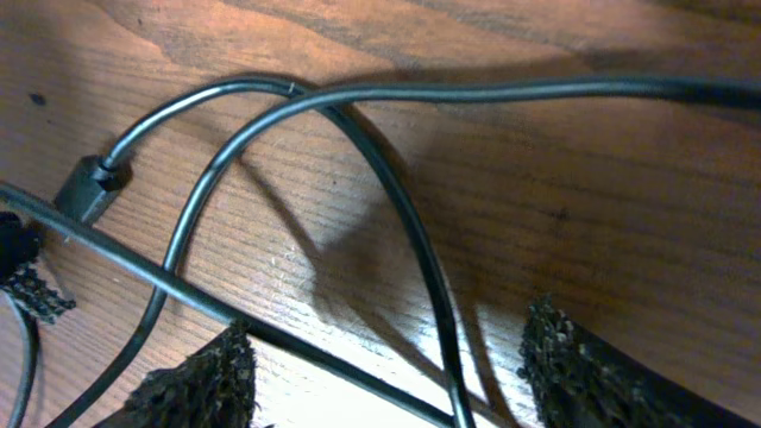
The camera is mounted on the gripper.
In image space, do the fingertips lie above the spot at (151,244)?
no
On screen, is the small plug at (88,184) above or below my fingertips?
above
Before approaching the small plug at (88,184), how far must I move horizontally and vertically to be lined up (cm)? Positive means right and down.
-10.0, -2.5
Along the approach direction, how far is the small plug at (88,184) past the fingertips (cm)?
5.2
